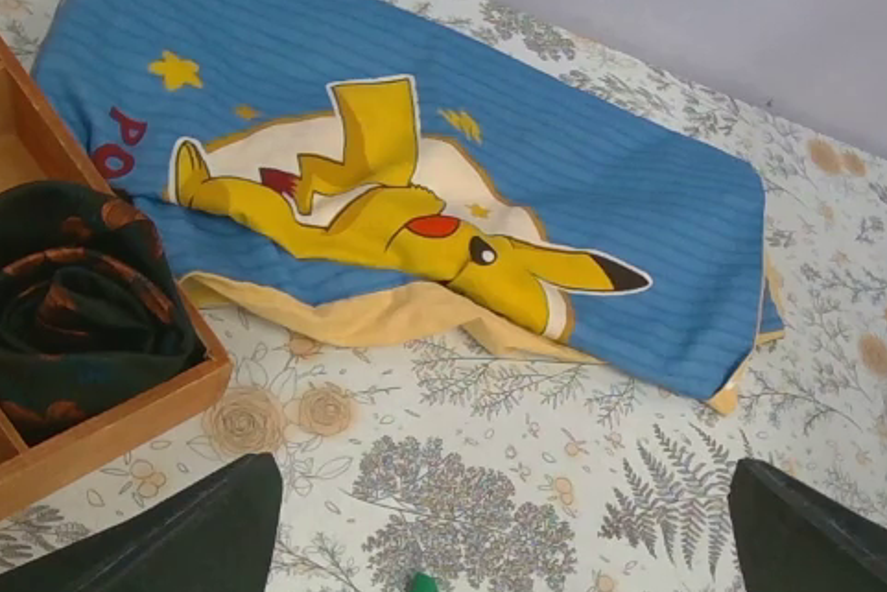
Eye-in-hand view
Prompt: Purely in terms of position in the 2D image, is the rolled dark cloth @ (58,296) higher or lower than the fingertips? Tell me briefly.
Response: The rolled dark cloth @ (58,296) is higher in the 2D image.

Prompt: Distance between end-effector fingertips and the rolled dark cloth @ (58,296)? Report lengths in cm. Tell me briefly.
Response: The rolled dark cloth @ (58,296) is 25.2 centimeters away.

